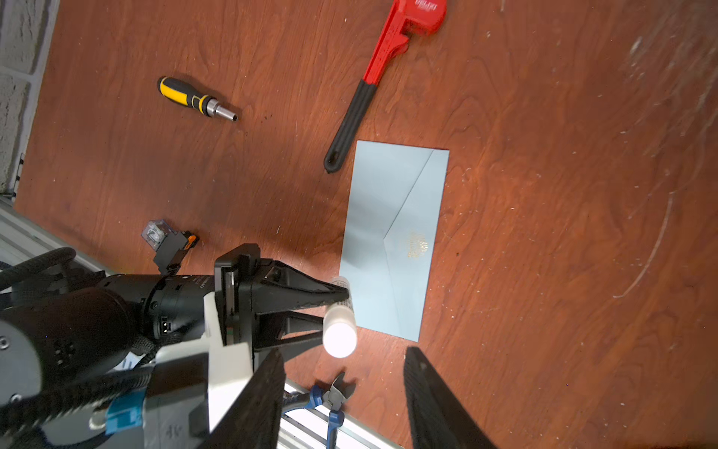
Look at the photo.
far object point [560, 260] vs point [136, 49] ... point [136, 49]
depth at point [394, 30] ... 29.0 centimeters
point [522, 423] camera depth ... 30.0 centimeters
